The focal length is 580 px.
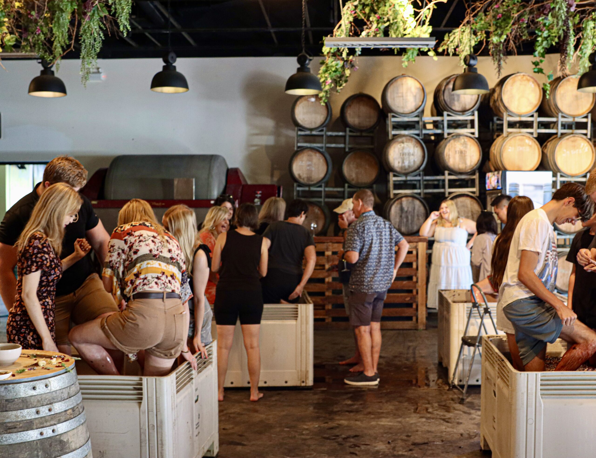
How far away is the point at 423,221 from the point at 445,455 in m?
4.49

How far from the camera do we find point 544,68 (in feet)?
28.0

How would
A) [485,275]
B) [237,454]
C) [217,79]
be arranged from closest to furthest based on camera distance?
[237,454], [485,275], [217,79]

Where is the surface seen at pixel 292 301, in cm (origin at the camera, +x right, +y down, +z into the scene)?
(-5, 66, 523)

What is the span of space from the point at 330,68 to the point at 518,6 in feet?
7.08

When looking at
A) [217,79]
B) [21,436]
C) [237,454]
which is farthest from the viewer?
[217,79]

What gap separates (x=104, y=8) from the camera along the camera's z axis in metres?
4.34

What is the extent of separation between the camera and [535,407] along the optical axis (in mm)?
2746

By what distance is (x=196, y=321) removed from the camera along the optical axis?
3.65 meters

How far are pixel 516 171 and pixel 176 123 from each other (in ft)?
16.3

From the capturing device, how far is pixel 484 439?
11.8ft

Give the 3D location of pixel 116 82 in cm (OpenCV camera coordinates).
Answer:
(-279, -225, 886)

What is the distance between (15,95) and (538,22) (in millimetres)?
7568

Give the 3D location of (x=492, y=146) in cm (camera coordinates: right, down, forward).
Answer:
(253, -107, 750)

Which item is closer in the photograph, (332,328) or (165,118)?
(332,328)

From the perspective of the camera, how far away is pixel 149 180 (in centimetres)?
779

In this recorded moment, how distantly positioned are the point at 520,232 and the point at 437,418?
1.87m

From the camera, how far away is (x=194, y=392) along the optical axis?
10.5 ft

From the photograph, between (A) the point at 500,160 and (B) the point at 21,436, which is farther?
(A) the point at 500,160

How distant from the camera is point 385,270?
16.4 ft

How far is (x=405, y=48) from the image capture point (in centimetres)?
698

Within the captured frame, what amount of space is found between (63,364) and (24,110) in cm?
780
